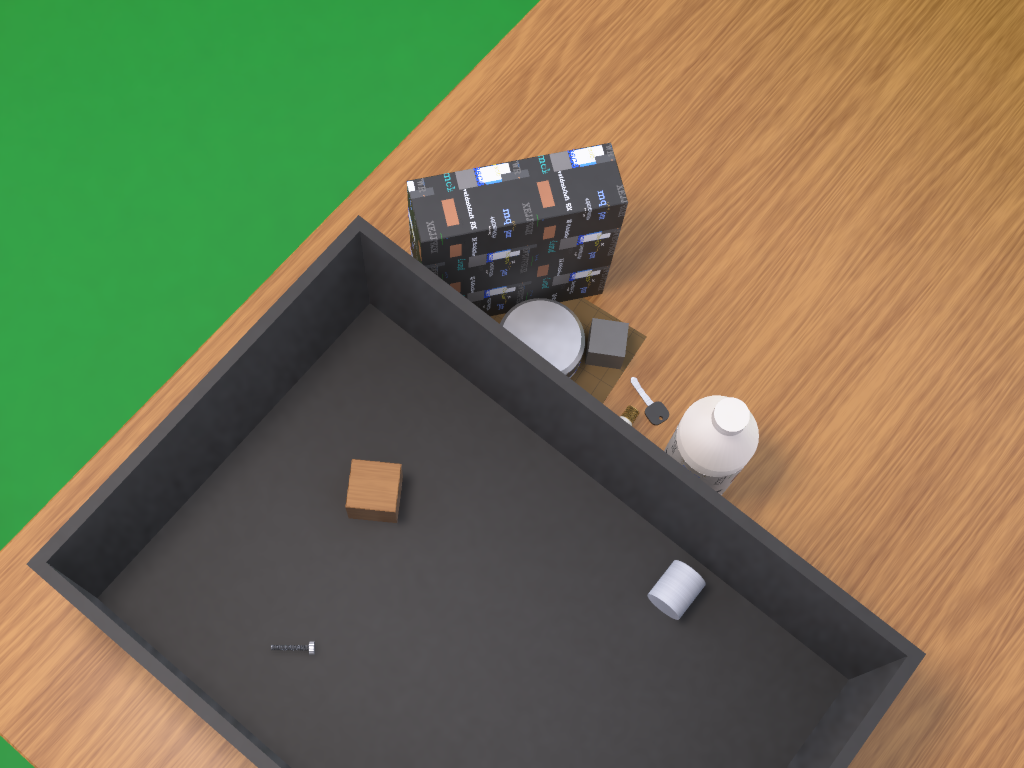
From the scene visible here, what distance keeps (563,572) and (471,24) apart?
4.468ft

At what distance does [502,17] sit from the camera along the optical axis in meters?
2.366

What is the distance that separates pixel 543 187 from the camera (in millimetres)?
1162

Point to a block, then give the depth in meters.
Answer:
(374,491), 1.233 meters

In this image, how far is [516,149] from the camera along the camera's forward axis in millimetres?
1406

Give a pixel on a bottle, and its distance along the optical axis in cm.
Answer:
(715, 440), 115.3 cm

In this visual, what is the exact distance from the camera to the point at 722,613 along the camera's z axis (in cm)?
125.7

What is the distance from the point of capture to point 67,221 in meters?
2.204

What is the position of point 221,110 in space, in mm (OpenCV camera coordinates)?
(-489, -460, 2282)

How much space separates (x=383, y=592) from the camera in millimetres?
1249

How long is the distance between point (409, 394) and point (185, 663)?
323mm

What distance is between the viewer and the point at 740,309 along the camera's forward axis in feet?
4.460

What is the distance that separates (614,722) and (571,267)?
1.372ft

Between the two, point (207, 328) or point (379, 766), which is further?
point (207, 328)

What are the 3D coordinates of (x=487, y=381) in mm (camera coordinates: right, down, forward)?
(-23, -2, 1278)

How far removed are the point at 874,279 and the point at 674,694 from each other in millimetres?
469

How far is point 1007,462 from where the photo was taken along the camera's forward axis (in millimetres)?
1321

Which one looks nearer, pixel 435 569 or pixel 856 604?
pixel 856 604
